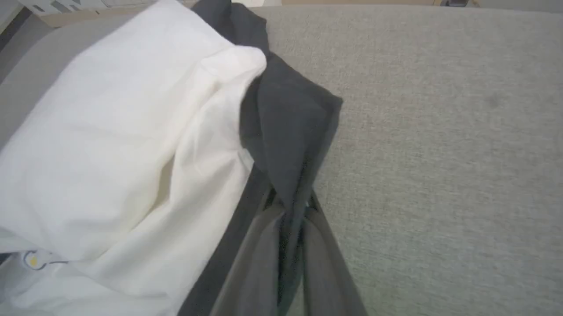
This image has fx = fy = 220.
**Report the depth value at the spot at pixel (x=387, y=19).**
195 mm

**What depth does the camera see the spot at pixel (x=457, y=64) at?**
162 mm

**In this picture, how far from the camera is the spot at pixel (x=386, y=164)?**
139 mm

